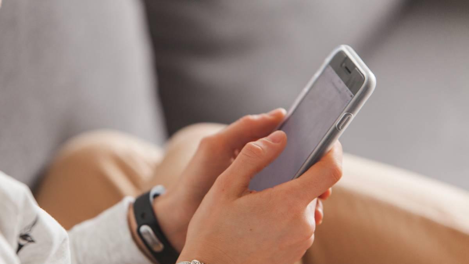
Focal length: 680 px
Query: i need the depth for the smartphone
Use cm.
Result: 43.7 centimetres
